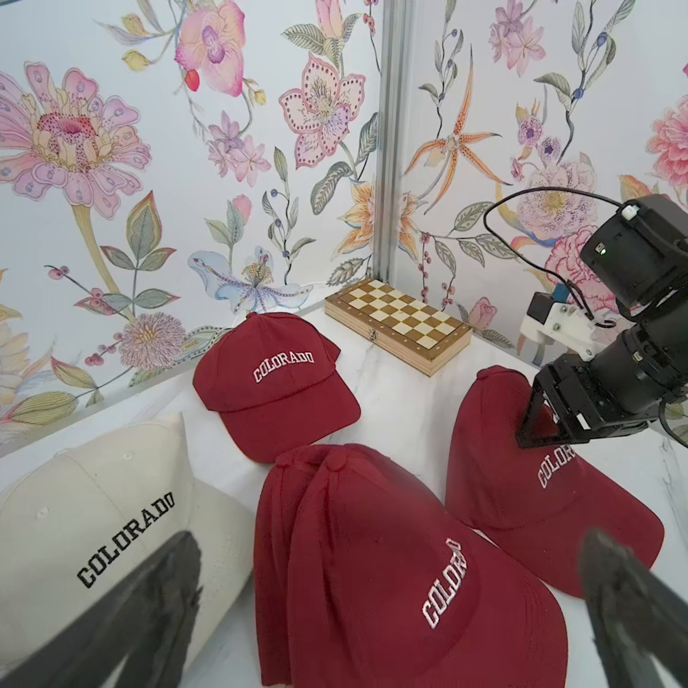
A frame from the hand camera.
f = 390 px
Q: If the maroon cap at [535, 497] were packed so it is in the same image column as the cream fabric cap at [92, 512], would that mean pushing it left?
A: Yes
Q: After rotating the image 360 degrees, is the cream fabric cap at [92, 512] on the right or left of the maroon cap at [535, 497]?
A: Left
